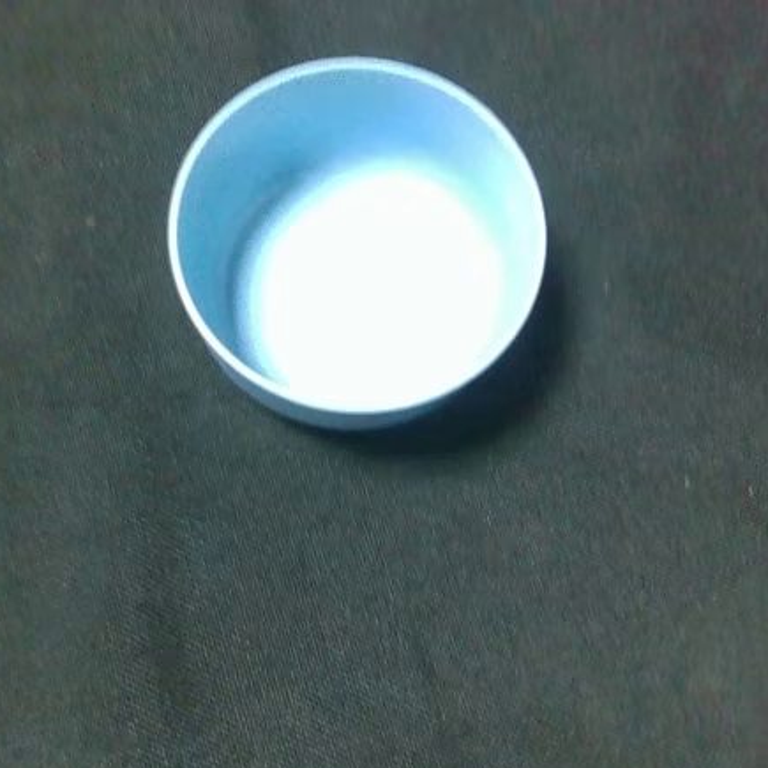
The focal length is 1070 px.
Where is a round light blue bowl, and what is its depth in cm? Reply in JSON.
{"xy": [357, 210], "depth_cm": 37.0}
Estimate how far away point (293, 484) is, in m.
0.355
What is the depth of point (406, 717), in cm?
34.4
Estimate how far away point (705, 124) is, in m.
0.386
